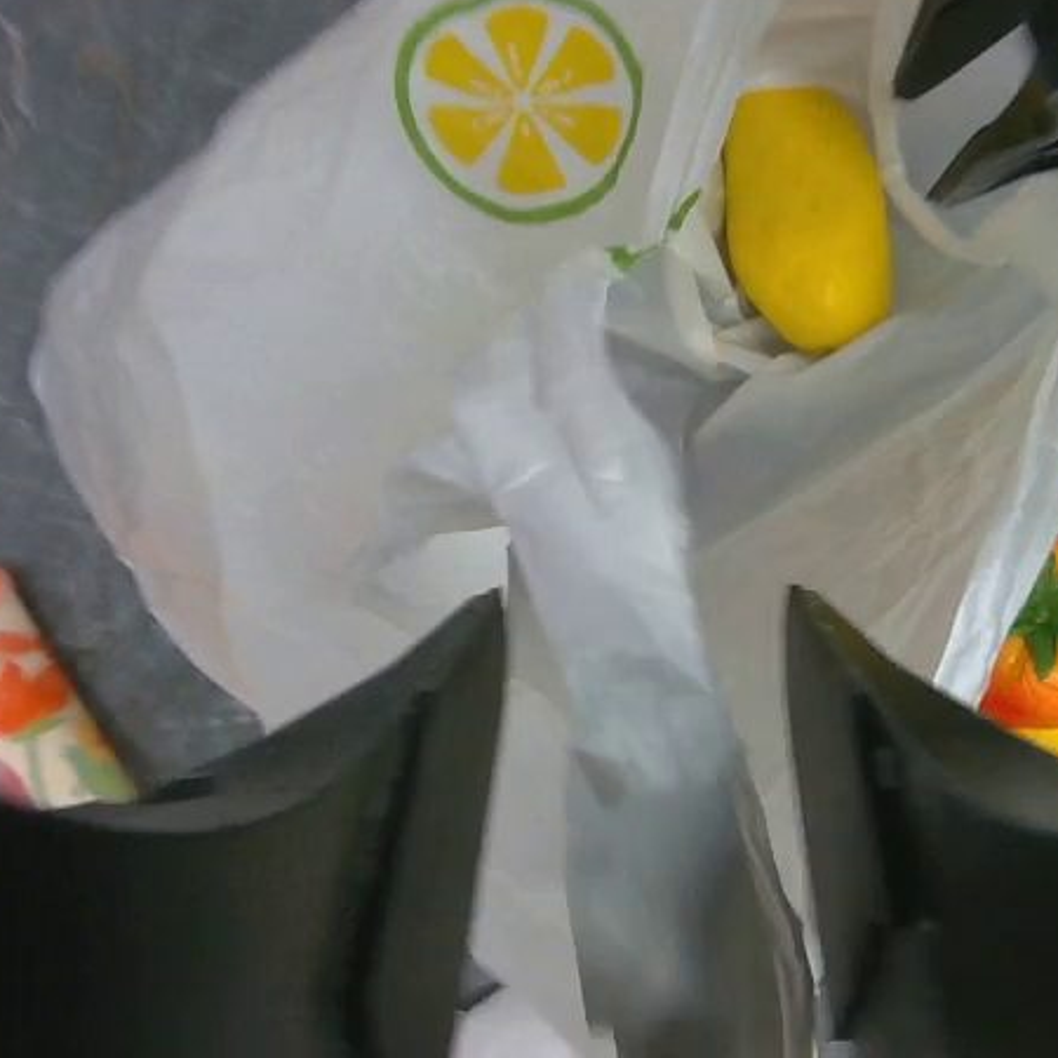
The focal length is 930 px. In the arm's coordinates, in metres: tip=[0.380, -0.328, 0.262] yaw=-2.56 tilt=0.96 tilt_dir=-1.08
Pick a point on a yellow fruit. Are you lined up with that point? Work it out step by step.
Yellow fruit: pixel (807, 205)
Where the gripper would land, going straight down: (643, 611)
Offset right in the picture ≈ 0.088 m
Offset up in the picture ≈ 0.147 m
Picture right, in the arm's axes = (cos(yaw), sin(yaw)) = (cos(-2.56), sin(-2.56)) = (-0.836, -0.549)
Picture up, in the arm's axes = (-sin(yaw), cos(yaw)) = (0.549, -0.836)
Move = offset right · picture right + offset up · picture up = 0.088 · (-0.836, -0.549) + 0.147 · (0.549, -0.836) = (0.007, -0.171) m
Goal = tip + move = (0.380, -0.328) + (0.007, -0.171) = (0.387, -0.499) m
Distance to move = √(0.007² + (-0.171)²) = 0.171 m
Lined up (within 0.02 m)? 0.171 ≥ 0.02, so no
